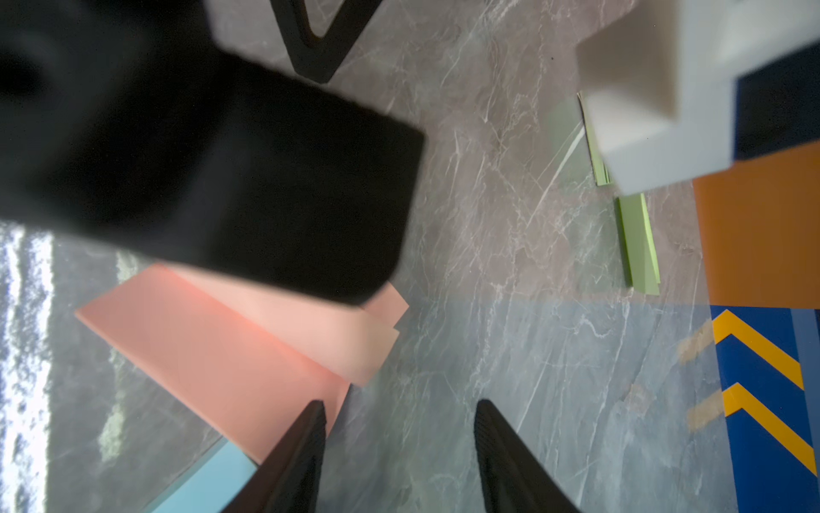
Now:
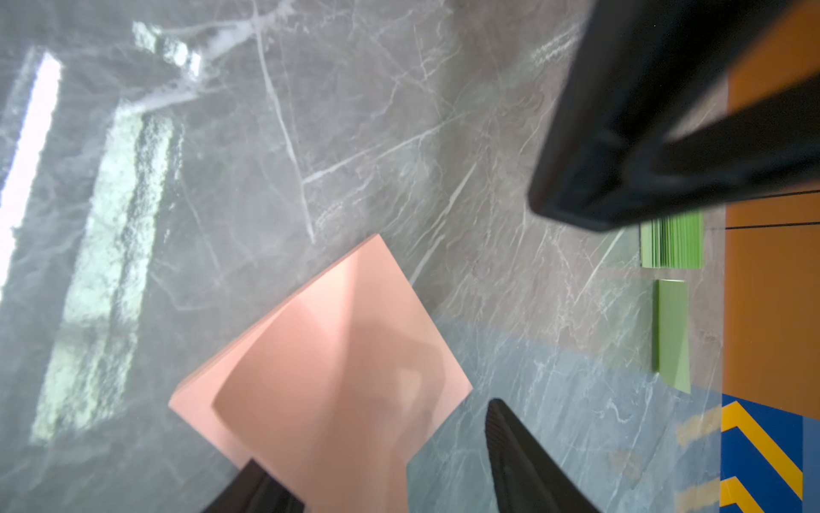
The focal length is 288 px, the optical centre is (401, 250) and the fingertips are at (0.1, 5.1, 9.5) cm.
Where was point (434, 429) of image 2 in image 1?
[386, 354]
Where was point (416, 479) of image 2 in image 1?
[375, 404]
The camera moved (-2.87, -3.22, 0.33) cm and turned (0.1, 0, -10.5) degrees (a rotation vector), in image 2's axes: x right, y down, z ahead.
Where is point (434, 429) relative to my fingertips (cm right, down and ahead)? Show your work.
In image 1: (386, 354)
Lens distortion: small
Corrected for the turn = (386, 354) rotated by (-0.1, 0, 10.5) degrees = (367, 350)
Shift in y = 350 − 429 = -79 px
Pixels from centre = 350 − 250 = 100 px
Depth = (focal length × move down − pixels from centre × move ahead) ÷ shift = (288 × (-3.22) − 100 × 0.33) ÷ (-79) = (-927.36 − 33) ÷ (-79) = -960.36 ÷ (-79) = 12.2 cm
Right of the camera ≈ 1.4 cm
Down from the camera ≈ 7.1 cm
From the fingertips = (right, down, depth) − fingertips = (1.4, 7.1, 12.2) − (0.1, 5.1, 9.5) = (1.3, 2.0, 2.7) cm
Is that point where the fingertips would close? no
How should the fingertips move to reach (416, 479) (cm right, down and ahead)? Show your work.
In image 1: (375, 404)
Lens distortion: small
Corrected for the turn = (375, 404) rotated by (-0.1, 0, 10.5) degrees = (347, 397)
Shift in y = 397 − 479 = -82 px
Pixels from centre = 397 − 250 = 147 px
Depth = (focal length × move down − pixels from centre × move ahead) ÷ shift = (288 × (-3.22) − 147 × 0.33) ÷ (-82) = (-927.36 − 48.51) ÷ (-82) = -975.87 ÷ (-82) = 11.9 cm
Right of the camera ≈ 0.6 cm
Down from the camera ≈ 8.8 cm
From the fingertips = (right, down, depth) − fingertips = (0.6, 8.8, 11.9) − (0.1, 5.1, 9.5) = (0.5, 3.7, 2.4) cm
Is that point where the fingertips would close? no
